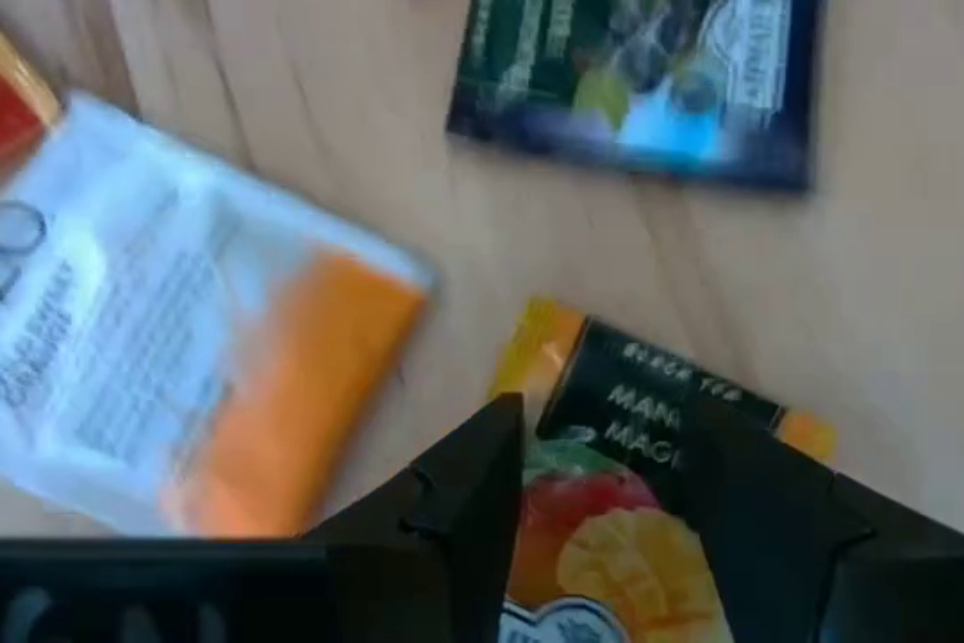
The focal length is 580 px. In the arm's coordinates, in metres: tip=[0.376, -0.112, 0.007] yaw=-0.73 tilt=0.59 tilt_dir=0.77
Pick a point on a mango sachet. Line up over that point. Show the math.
Mango sachet: pixel (557, 384)
Spot straight below the gripper: (614, 426)
Error right in the picture ≈ -0.011 m
Error up in the picture ≈ 0.008 m
Picture right, in the arm's axes = (cos(yaw), sin(yaw)) = (cos(-0.73), sin(-0.73)) = (0.745, -0.667)
Picture up, in the arm's axes = (-sin(yaw), cos(yaw)) = (0.667, 0.745)
Move = error right * picture right + error up * picture up = -0.011 * (0.745, -0.667) + 0.008 * (0.667, 0.745) = (-0.003, 0.013) m
New position = tip + move = (0.376, -0.112) + (-0.003, 0.013) = (0.373, -0.099) m
Distance to move = sqrt((-0.003)^2 + 0.013^2) = 0.013 m
Already lined up (within 0.02 m)? 0.013 < 0.02, so yes
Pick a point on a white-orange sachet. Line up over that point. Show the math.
White-orange sachet: pixel (182, 393)
Spot straight below the gripper: (614, 426)
Error right in the picture ≈ -0.079 m
Error up in the picture ≈ 0.006 m
Picture right, in the arm's axes = (cos(yaw), sin(yaw)) = (cos(-0.73), sin(-0.73)) = (0.745, -0.667)
Picture up, in the arm's axes = (-sin(yaw), cos(yaw)) = (0.667, 0.745)
Move = error right * picture right + error up * picture up = -0.079 * (0.745, -0.667) + 0.006 * (0.667, 0.745) = (-0.055, 0.057) m
New position = tip + move = (0.376, -0.112) + (-0.055, 0.057) = (0.321, -0.055) m
Distance to move = sqrt((-0.055)^2 + 0.057^2) = 0.079 m
Already lined up (within 0.02 m)? 0.079 >= 0.02, so no
